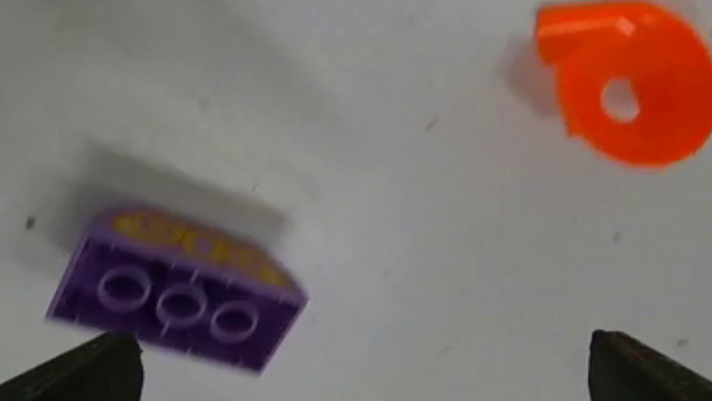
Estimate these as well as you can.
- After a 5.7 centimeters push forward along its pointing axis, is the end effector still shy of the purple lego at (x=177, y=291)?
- No.
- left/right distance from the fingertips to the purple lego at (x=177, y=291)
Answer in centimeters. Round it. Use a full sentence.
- The TCP must translate sideways to align with the purple lego at (x=177, y=291), by 5 centimeters to the left.
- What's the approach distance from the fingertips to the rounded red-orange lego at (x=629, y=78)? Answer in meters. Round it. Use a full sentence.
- Ignoring sideways offset, the rounded red-orange lego at (x=629, y=78) is ahead of the fingertips along the gripper's pointing direction by 0.10 meters.
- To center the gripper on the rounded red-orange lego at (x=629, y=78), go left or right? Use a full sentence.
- With the gripper as reference, the rounded red-orange lego at (x=629, y=78) sits to the right.
